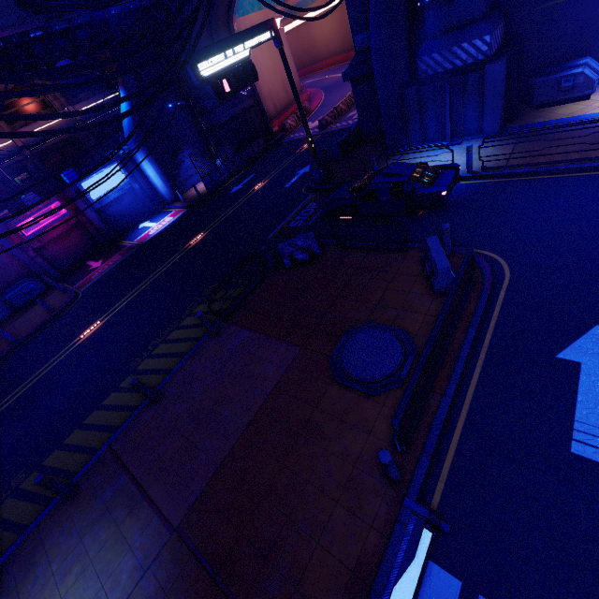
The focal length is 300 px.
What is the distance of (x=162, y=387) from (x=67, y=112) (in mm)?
7570

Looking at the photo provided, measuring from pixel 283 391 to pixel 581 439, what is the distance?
5886 millimetres

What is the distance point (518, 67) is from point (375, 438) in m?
18.1

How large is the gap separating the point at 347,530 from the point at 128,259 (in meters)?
20.7

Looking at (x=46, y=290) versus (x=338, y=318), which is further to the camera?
(x=46, y=290)

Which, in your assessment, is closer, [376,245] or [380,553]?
[380,553]

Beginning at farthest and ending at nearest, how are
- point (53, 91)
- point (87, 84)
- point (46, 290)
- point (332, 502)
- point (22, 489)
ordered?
point (46, 290)
point (22, 489)
point (87, 84)
point (53, 91)
point (332, 502)

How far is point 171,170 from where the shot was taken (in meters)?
25.9

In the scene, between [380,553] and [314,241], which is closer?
[380,553]

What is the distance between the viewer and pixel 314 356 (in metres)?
8.25

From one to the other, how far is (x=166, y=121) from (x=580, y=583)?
1248 inches

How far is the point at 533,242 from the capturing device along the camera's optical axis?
852cm

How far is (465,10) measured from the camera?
1186 cm

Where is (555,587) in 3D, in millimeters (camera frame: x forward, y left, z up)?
(4102, -3506, -3941)

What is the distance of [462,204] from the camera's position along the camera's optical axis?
1103 centimetres

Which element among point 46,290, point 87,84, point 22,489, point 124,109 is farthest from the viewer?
point 124,109

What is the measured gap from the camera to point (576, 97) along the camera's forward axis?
42.2ft

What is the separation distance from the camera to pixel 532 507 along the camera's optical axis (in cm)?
473

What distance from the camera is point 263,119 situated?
28.7 metres

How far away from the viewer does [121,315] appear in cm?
1473

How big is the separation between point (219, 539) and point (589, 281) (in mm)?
9940

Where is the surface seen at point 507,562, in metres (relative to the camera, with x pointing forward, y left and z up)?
(4.41, -3.07, -3.88)

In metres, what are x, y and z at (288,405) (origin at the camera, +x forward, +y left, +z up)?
(7.44, 0.27, -2.64)
